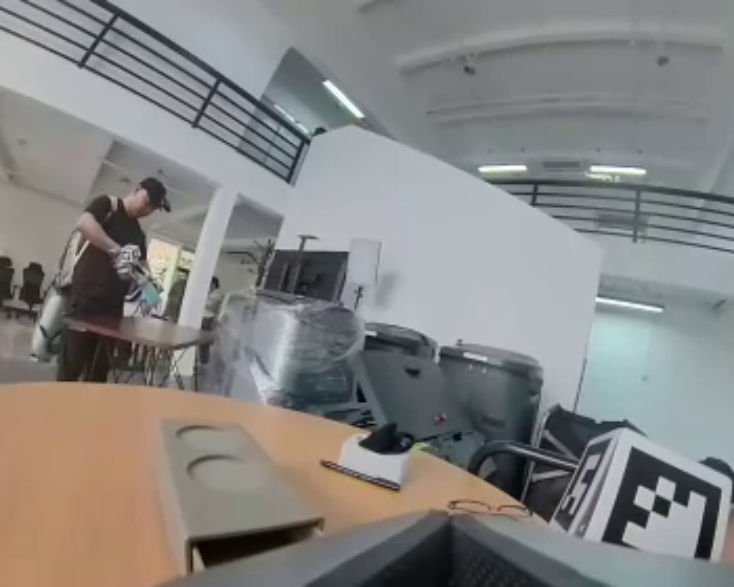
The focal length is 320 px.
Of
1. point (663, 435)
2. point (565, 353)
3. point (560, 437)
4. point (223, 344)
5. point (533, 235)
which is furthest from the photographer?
point (663, 435)

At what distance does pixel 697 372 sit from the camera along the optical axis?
2.872 metres

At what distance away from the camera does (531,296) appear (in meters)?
2.376

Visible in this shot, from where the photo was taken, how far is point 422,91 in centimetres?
629.7

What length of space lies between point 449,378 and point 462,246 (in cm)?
158.3

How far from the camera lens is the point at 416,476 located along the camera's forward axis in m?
0.556

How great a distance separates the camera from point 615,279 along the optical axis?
128.42 inches

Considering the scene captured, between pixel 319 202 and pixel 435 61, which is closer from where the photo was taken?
pixel 319 202

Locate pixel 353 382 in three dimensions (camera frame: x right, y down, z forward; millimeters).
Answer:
(-81, 460, 1628)

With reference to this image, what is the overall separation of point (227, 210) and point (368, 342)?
3.264 metres

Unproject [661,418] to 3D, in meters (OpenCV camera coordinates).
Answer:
(4.150, 1.688, 3.014)

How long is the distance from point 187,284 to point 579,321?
14.665ft

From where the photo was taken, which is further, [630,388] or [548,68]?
[548,68]

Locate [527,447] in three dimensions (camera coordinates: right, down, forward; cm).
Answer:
(33.5, 32.9, 56.2)

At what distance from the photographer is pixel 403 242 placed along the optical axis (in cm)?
331.5

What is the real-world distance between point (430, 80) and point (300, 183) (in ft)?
11.904

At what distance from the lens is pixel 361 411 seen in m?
1.123

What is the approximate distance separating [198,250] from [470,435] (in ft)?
13.628

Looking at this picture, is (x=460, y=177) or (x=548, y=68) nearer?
(x=460, y=177)

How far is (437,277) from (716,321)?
4.388m

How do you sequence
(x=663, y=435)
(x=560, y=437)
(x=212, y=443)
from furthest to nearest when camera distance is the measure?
(x=663, y=435)
(x=560, y=437)
(x=212, y=443)

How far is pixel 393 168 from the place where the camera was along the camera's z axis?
3.740m

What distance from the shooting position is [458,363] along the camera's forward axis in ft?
5.438
